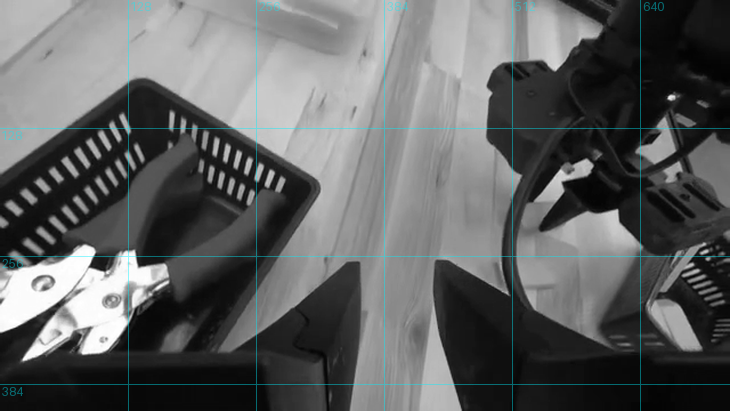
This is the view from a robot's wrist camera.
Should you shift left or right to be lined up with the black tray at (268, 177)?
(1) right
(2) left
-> (2)
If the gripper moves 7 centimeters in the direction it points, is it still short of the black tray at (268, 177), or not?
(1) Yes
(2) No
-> (1)
